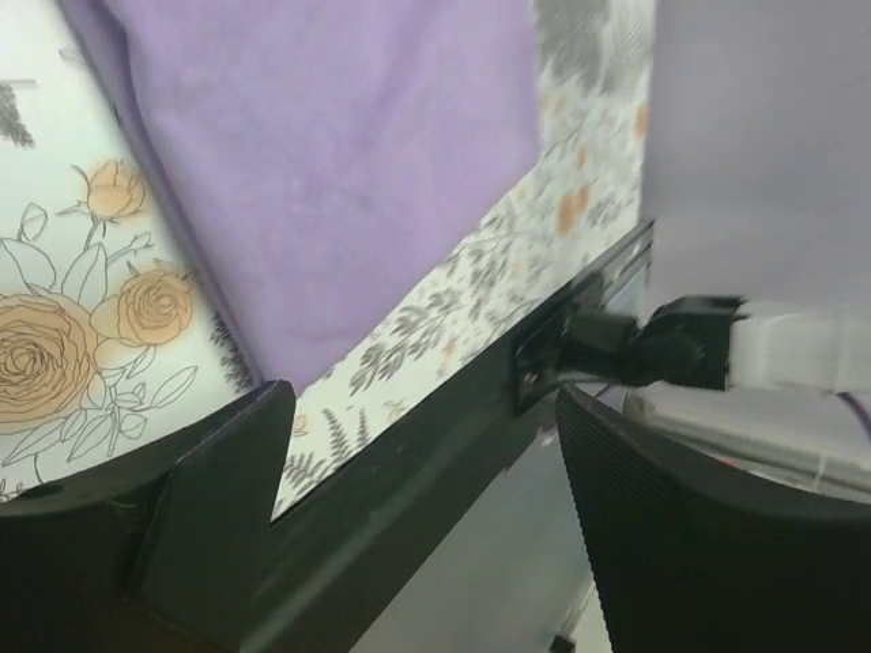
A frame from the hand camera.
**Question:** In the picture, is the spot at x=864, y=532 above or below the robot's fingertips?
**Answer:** below

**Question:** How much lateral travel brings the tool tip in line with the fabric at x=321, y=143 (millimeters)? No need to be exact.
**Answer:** 40 left

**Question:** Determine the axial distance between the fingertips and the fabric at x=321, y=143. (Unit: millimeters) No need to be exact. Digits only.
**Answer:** 109

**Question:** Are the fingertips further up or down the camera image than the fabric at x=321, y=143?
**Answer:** down

